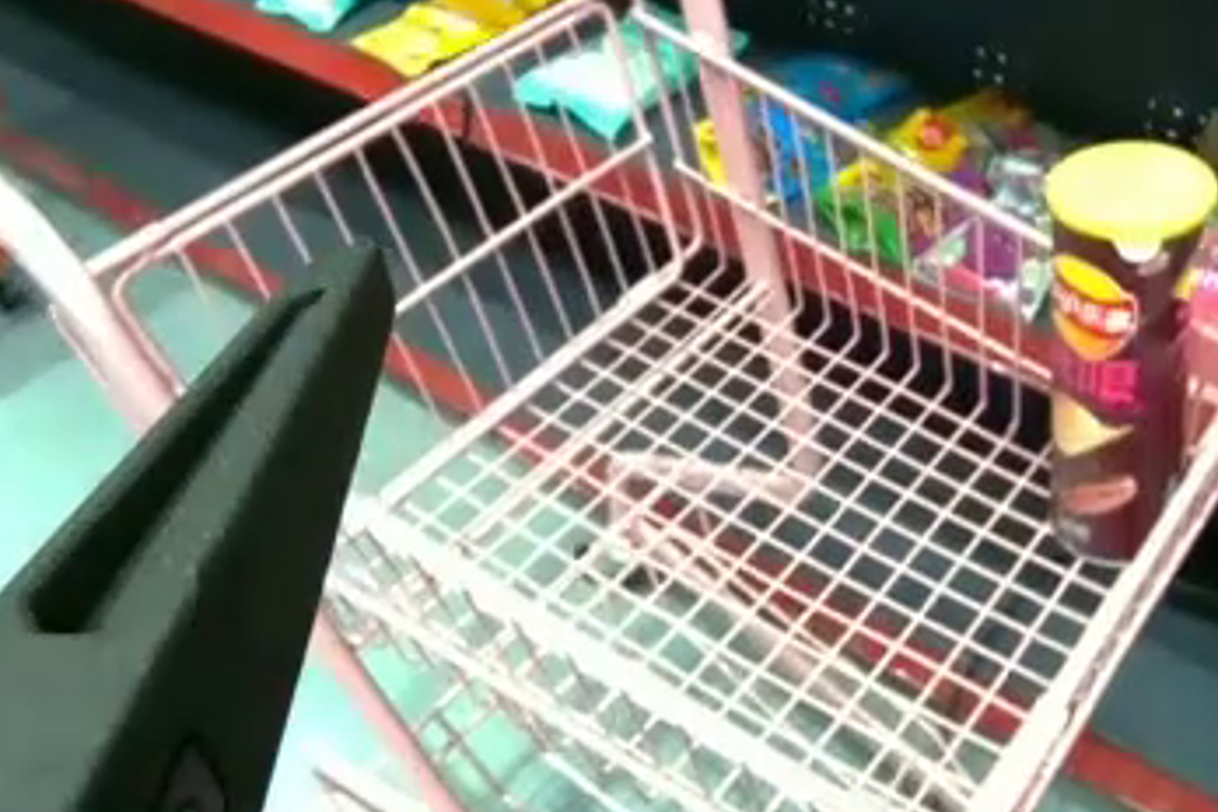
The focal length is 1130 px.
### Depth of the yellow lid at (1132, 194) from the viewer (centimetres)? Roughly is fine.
46 centimetres

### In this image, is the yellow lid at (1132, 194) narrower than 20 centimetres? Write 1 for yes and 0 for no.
1

